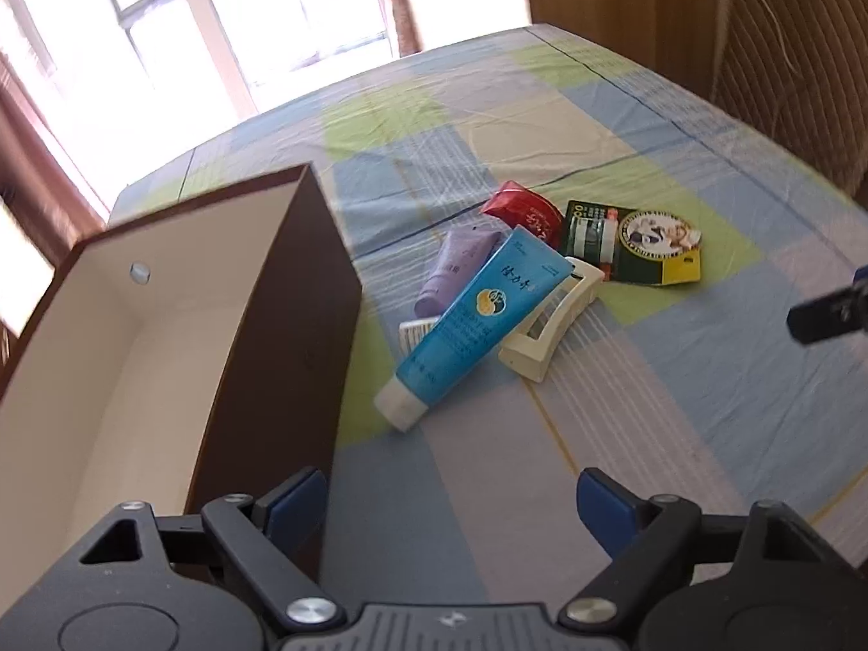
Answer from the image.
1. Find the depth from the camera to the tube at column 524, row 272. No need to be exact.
278 mm
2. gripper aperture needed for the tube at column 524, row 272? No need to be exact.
34 mm
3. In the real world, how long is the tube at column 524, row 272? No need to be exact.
140 mm
